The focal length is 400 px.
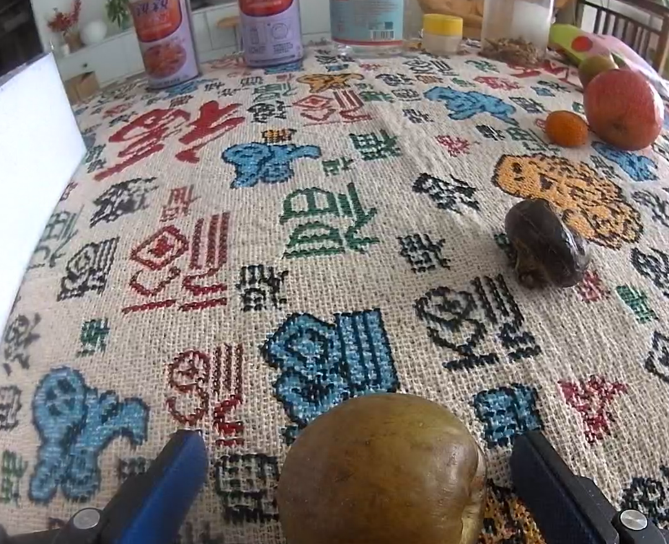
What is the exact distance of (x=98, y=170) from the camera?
0.834 ft

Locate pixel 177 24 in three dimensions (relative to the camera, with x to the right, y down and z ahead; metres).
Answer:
(-0.164, -0.264, 0.337)

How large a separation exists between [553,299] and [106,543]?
167 mm

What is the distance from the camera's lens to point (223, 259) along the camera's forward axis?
170mm

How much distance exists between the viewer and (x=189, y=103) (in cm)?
32.5

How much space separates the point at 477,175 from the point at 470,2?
7.148 ft

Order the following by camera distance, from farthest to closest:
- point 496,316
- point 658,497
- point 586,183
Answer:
point 586,183 > point 496,316 > point 658,497

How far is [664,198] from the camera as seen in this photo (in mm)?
196

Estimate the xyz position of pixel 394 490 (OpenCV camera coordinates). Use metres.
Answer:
(0.011, 0.040, 0.066)

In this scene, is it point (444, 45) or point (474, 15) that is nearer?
point (444, 45)

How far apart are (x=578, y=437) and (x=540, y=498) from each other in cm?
3.7

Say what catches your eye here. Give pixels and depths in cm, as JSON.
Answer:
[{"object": "round olive-green fruit", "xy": [382, 492], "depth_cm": 6.6}]

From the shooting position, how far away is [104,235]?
0.194 meters

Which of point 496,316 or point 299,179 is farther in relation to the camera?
point 299,179

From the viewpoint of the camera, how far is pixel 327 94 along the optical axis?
0.998ft

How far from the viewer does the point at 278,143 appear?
0.246 m

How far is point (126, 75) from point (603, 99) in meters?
2.870

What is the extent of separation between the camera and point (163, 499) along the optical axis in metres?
0.077
